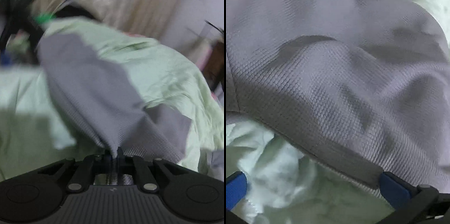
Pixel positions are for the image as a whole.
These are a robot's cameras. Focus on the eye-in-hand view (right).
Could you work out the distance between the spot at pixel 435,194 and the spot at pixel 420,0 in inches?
12.4 inches
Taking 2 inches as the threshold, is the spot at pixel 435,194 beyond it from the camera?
yes
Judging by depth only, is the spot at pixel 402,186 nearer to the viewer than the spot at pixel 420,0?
yes
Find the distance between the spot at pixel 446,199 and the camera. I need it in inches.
3.3 inches
